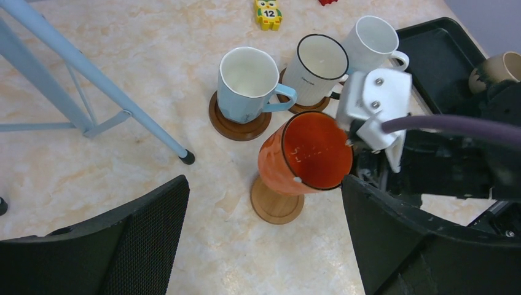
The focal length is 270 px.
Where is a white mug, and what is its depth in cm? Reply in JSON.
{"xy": [248, 85], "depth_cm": 43.9}
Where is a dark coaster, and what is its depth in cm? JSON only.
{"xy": [241, 132], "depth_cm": 44.8}
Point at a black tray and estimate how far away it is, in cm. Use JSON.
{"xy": [445, 55], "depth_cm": 65.6}
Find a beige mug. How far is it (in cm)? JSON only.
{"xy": [500, 69], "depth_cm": 55.1}
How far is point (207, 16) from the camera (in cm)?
52.9
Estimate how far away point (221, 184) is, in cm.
42.3
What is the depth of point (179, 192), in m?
0.131
